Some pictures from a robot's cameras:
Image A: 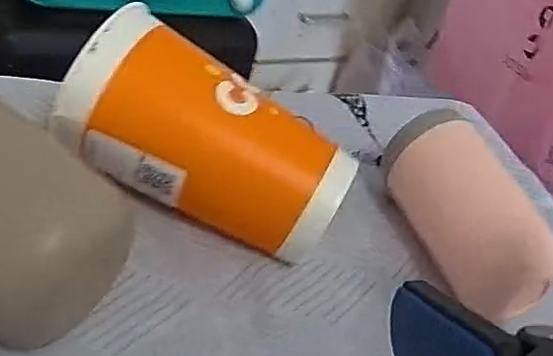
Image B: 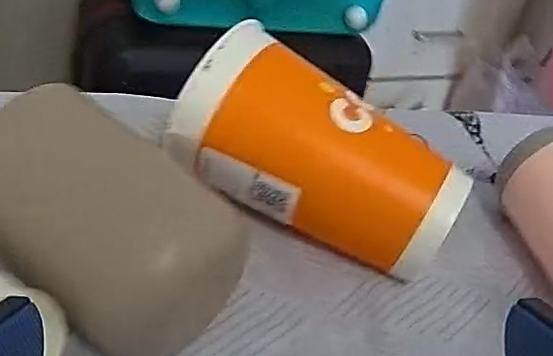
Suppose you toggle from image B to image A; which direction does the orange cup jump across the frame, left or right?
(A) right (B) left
B

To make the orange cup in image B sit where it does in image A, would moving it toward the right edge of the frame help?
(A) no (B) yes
A

